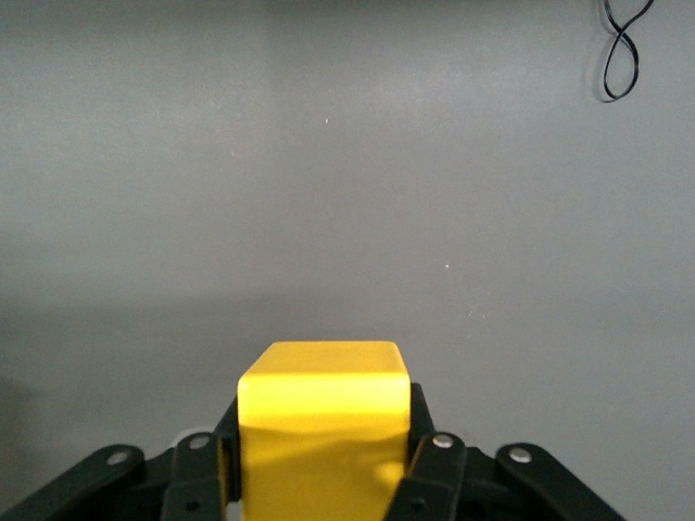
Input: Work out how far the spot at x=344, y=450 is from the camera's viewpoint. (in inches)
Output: It's roughly 4.7 in from the lens.
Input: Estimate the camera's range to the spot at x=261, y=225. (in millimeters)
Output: The camera is 534 mm from the spot at x=261, y=225.
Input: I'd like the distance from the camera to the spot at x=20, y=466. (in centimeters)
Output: I'd estimate 62.4 cm.
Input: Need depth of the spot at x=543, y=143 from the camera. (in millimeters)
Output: Somewhere near 503 mm.
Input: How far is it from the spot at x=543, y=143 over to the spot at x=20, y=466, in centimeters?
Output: I'd say 86.2 cm.
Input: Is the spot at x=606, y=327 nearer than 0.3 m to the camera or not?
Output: no
